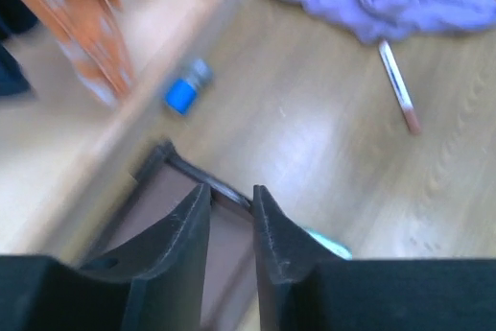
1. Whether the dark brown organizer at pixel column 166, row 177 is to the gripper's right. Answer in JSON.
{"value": false}
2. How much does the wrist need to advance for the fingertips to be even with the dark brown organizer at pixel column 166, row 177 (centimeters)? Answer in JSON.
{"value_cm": 8.2}
